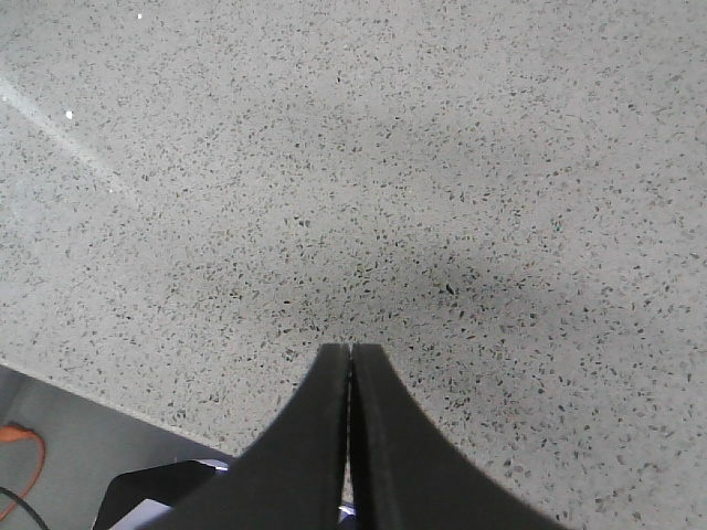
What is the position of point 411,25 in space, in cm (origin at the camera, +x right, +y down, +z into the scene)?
(3.7, -13.5, 32.6)

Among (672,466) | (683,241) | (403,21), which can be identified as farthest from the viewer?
(403,21)

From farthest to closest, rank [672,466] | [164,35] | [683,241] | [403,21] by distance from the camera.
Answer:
1. [164,35]
2. [403,21]
3. [683,241]
4. [672,466]

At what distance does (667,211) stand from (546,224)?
5.6 cm

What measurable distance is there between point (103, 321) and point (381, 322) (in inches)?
5.75

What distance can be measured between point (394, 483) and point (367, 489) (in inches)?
1.27

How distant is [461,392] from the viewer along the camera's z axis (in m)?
0.247

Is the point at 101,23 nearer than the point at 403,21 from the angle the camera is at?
No

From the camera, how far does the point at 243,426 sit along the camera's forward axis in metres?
0.255

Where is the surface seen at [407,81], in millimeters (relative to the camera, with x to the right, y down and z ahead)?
(33, -98, 313)

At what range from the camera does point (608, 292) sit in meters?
0.254

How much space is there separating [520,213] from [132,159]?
0.727 feet

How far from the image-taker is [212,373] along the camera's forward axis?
0.267 metres

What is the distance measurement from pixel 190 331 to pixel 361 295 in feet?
0.292

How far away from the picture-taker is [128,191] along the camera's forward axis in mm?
313

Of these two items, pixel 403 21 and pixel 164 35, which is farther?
pixel 164 35

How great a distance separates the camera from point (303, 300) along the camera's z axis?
274 millimetres

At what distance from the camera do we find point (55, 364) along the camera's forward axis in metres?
0.281

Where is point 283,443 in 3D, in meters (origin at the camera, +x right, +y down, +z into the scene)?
(-0.009, 0.026, 0.075)

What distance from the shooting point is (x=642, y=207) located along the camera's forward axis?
0.266 m

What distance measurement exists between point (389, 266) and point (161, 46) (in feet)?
0.690

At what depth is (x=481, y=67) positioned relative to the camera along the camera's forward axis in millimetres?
309

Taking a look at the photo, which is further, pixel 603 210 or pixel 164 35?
pixel 164 35
